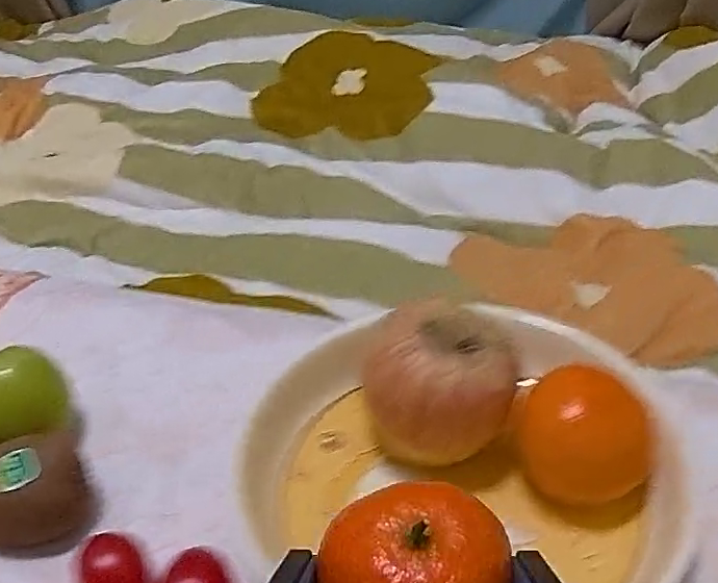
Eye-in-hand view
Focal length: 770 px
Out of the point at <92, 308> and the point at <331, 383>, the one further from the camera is the point at <92, 308>.
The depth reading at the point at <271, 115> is 100.8 cm.
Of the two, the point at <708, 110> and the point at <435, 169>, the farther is the point at <708, 110>.
